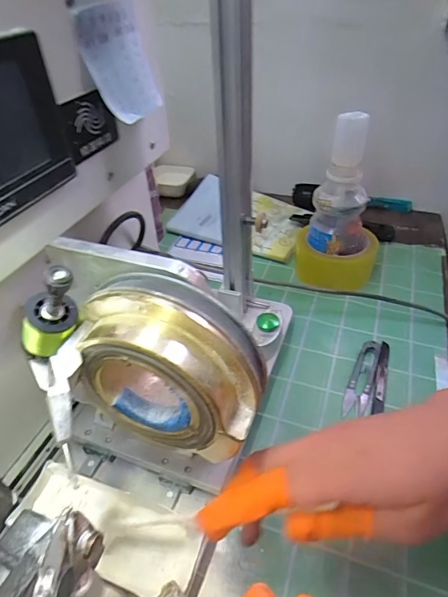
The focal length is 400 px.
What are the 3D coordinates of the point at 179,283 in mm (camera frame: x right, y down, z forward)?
(-24, -8, 216)

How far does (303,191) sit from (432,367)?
381 millimetres

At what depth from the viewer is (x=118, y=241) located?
41.2 cm

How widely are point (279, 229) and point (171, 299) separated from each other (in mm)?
427

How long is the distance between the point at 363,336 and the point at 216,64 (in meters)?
0.314

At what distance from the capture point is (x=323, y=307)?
0.498 m

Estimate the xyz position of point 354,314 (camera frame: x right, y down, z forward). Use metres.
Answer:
(0.157, 0.019, 0.485)

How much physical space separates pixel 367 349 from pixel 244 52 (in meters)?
0.308

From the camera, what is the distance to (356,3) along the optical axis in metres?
0.532

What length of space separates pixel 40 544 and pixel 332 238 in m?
0.412

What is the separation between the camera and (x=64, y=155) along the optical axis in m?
0.266

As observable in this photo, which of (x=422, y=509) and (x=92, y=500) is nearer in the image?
(x=422, y=509)

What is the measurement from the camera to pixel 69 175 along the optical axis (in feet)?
0.900

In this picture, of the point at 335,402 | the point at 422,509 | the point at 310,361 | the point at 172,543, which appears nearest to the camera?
the point at 422,509

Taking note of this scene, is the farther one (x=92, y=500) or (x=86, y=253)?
(x=92, y=500)

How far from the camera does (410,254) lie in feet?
1.859

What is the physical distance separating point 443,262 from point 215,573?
1.544ft

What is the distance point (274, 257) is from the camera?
0.571 m

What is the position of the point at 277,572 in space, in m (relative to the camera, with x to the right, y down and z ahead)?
(0.038, 0.195, 0.287)

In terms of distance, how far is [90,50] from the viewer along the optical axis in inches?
10.83

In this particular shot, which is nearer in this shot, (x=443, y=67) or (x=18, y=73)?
(x=18, y=73)

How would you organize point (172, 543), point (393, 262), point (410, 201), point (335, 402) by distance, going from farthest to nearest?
1. point (410, 201)
2. point (393, 262)
3. point (335, 402)
4. point (172, 543)

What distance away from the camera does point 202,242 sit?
0.617 m
